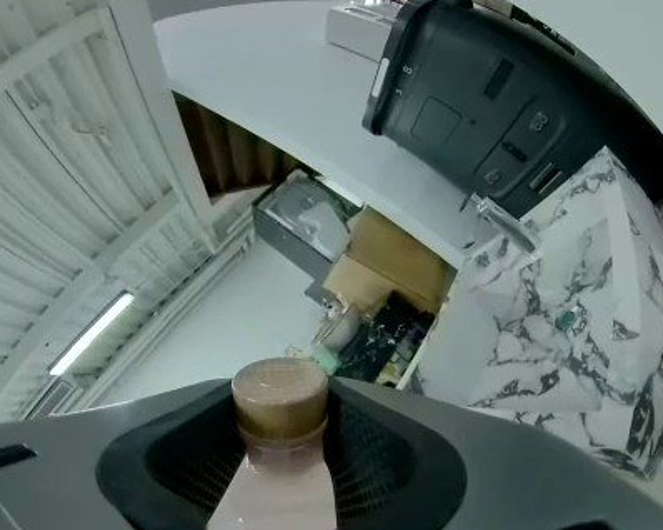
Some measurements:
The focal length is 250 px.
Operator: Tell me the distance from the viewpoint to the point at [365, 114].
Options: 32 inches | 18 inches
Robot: 32 inches
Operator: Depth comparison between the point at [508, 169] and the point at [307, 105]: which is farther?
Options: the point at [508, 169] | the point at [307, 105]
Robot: the point at [307, 105]
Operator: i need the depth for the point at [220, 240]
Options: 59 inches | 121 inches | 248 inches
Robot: 121 inches
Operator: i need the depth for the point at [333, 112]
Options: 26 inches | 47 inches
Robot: 47 inches
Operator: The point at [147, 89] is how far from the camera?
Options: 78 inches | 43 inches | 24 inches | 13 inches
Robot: 43 inches
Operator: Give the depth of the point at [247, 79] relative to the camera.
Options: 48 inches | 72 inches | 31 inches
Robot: 48 inches
